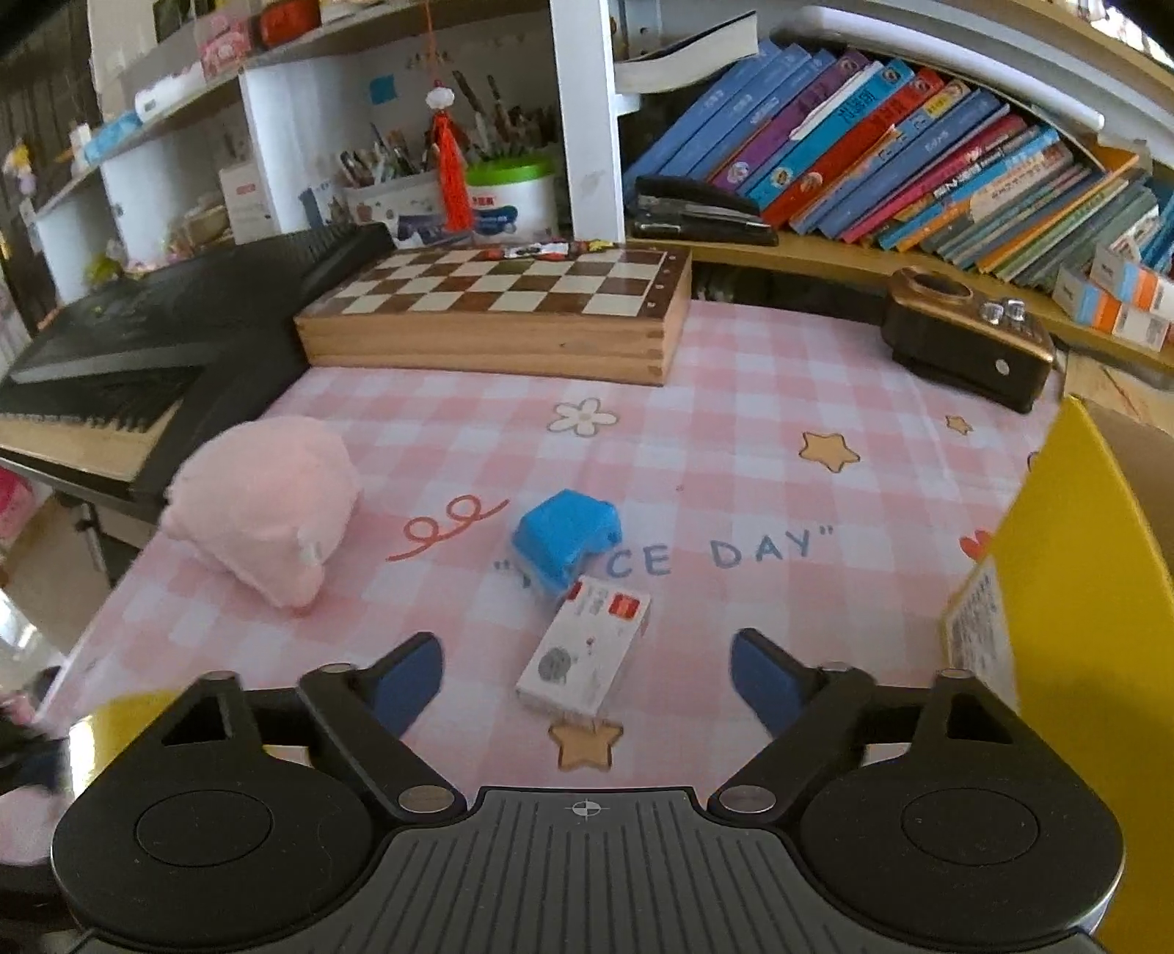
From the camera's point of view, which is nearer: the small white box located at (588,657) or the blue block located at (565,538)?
The small white box
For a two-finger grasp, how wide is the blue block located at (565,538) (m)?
About 0.031 meters
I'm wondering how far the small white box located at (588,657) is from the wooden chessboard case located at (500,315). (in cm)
About 22.9 centimeters
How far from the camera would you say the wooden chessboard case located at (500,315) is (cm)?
About 32.9 centimeters
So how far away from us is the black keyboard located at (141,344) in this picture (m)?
About 0.430 meters
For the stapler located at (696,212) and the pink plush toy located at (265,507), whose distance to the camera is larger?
The stapler
